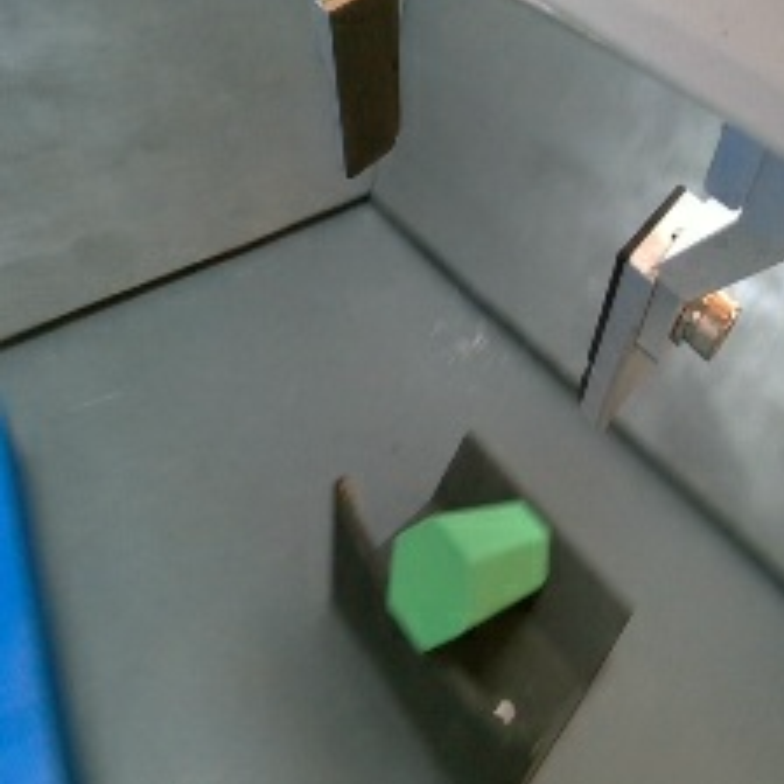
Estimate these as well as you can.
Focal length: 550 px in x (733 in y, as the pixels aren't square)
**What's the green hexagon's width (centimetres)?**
About 4.6 centimetres

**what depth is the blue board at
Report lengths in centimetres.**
About 19.2 centimetres

